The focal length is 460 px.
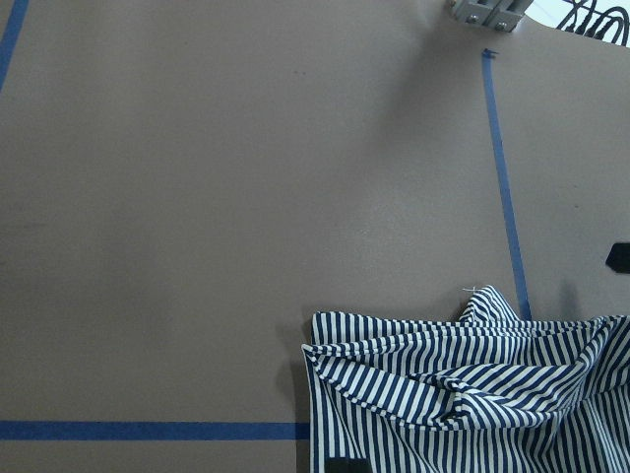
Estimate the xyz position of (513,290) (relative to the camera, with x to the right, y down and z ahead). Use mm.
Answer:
(157, 40, 362)

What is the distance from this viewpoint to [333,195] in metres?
0.35

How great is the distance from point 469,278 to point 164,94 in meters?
0.27

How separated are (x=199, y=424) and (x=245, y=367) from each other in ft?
0.14

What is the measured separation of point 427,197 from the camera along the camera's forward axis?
0.37m

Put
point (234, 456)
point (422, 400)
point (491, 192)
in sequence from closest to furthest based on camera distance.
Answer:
point (234, 456) < point (422, 400) < point (491, 192)

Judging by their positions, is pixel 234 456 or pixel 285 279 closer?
pixel 234 456

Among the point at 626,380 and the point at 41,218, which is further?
the point at 626,380

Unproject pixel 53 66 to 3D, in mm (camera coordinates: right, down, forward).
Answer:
(-189, -125, 330)

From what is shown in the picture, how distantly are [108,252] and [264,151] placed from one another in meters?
0.13

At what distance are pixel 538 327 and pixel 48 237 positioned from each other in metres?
0.35

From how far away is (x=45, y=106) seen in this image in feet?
1.04

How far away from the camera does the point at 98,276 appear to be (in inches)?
11.38

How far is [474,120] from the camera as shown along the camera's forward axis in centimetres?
41.7

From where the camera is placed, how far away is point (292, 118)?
367 mm

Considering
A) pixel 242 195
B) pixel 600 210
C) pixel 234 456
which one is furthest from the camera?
pixel 600 210

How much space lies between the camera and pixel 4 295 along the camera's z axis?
10.69 inches

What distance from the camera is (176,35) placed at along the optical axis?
36.6cm

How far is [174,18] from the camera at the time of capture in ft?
1.22

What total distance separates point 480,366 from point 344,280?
0.364 feet

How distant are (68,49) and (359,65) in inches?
9.14

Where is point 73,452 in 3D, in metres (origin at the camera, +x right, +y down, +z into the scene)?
(-0.134, 0.118, 0.253)

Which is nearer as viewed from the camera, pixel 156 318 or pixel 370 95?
pixel 156 318
